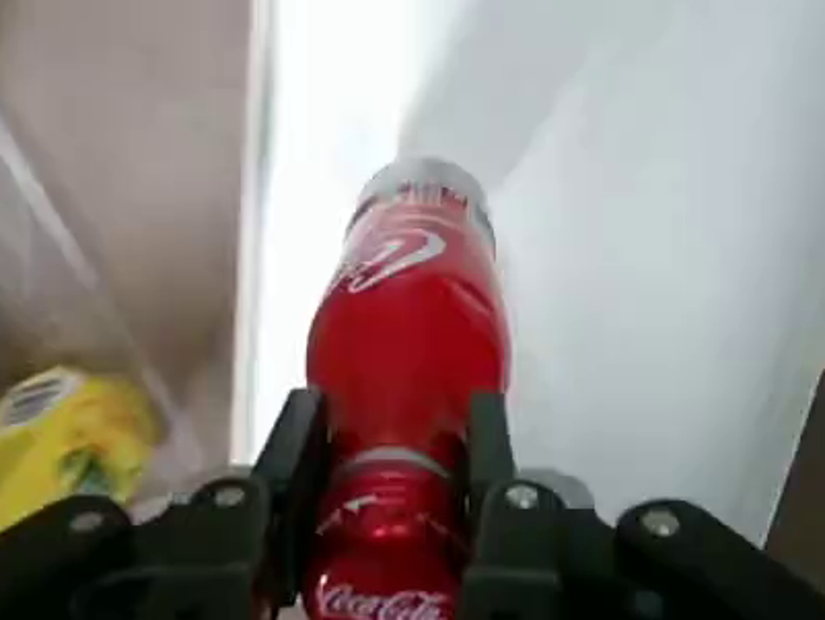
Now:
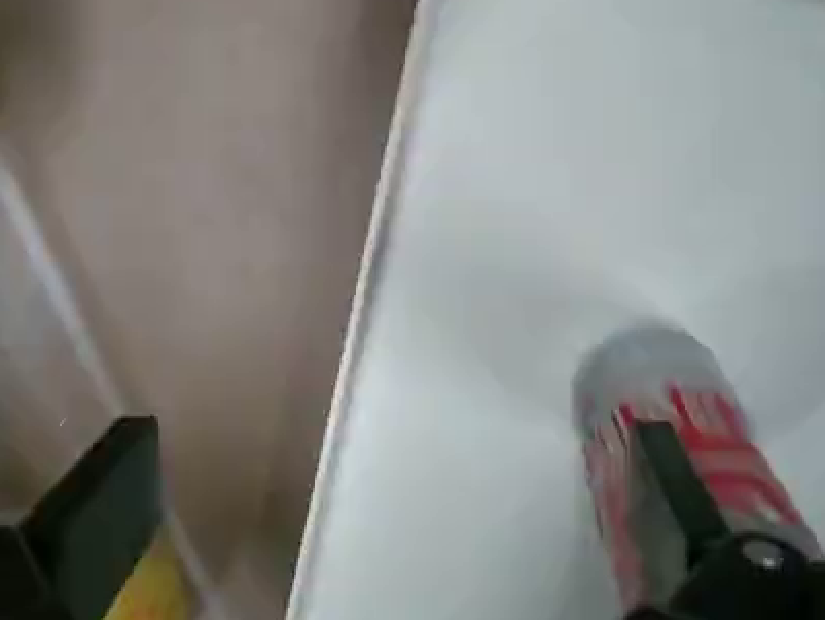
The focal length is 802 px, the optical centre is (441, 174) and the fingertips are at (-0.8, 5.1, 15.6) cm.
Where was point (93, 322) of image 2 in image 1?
[54, 194]
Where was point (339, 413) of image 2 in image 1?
[250, 251]
